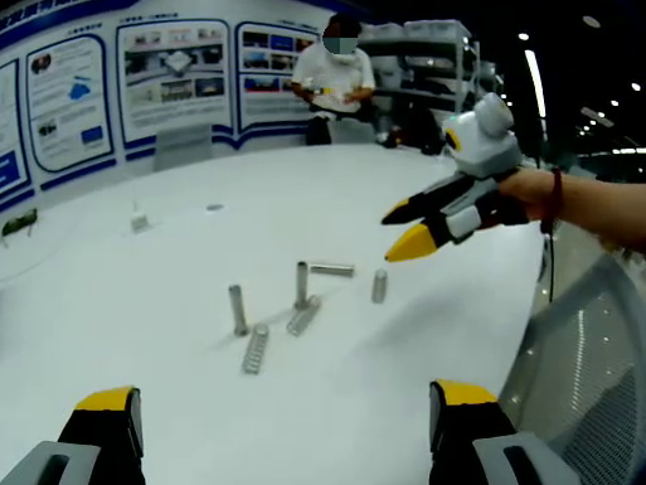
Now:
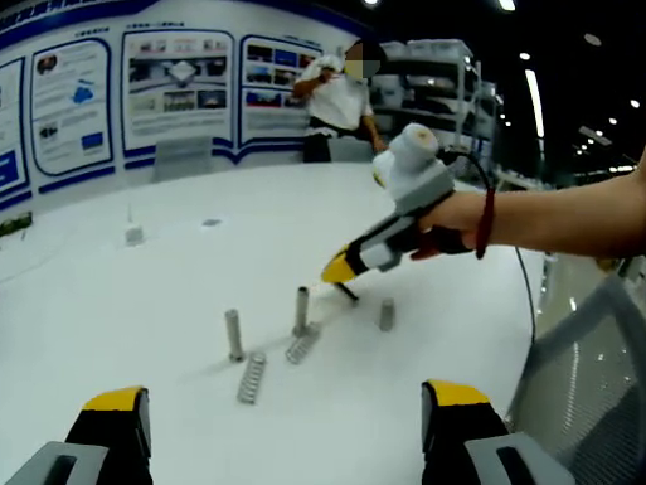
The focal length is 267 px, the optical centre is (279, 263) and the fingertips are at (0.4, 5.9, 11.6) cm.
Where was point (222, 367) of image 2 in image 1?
[227, 341]
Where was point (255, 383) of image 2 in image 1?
[258, 354]
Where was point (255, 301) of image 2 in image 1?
[257, 278]
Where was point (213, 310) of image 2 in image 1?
[217, 287]
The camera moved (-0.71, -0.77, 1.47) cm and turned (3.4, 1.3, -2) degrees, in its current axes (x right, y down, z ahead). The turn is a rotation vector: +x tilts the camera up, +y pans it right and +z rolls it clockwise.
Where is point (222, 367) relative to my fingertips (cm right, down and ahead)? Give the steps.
Same point in image 1: (227, 341)
Lens distortion: too large to triangulate
Depth by eye ≈ 24.3 cm
Right of the camera ≈ -5.6 cm
Down from the camera ≈ 10.2 cm
From the fingertips = (right, down, depth) − fingertips = (-5.6, 10.2, 24.3) − (0.4, 5.9, 11.6) = (-6.0, 4.3, 12.7) cm
Would the fingertips close on that exact spot? no
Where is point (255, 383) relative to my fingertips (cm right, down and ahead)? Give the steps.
Same point in image 1: (258, 354)
Lens distortion: too large to triangulate
Depth by eye ≈ 22.7 cm
Right of the camera ≈ -2.3 cm
Down from the camera ≈ 11.0 cm
From the fingertips = (right, down, depth) − fingertips = (-2.3, 11.0, 22.7) − (0.4, 5.9, 11.6) = (-2.7, 5.1, 11.1) cm
Would the fingertips close on that exact spot? no
